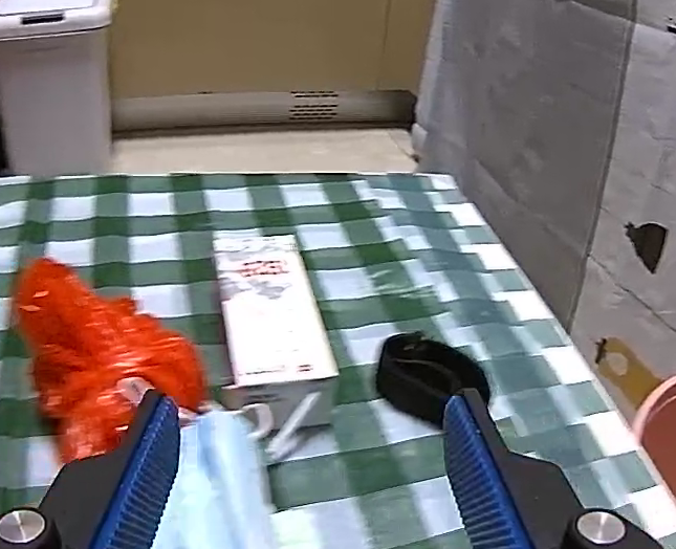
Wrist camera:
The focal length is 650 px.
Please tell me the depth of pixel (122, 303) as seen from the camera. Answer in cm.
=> Looks like 30.6 cm.
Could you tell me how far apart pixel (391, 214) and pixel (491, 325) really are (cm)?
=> Approximately 13.8 cm.
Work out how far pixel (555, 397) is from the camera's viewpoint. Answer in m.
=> I'd say 0.359 m.
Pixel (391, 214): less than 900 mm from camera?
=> Yes.
